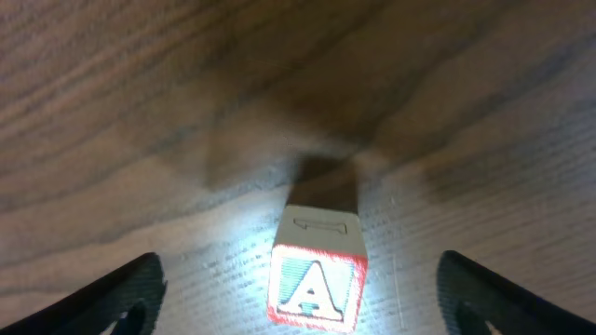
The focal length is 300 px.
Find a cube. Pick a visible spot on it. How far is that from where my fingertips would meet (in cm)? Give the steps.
Where the fingertips would meet: at (294, 277), depth ≈ 9.5 cm
Cube: at (319, 261), depth ≈ 9.4 cm
Ahead = object depth − fingertip depth = 9.4 − 9.5 = -0.1 cm
Right of the fingertips ≈ 0.8 cm
Down from the fingertips ≈ -0.5 cm
Distance = √(ahead² + right² + down²) = √((-0.1)² + 0.8² + (-0.5)²) = 0.9 cm
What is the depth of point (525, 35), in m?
0.10
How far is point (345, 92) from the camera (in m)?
0.11
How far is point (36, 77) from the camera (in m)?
0.12
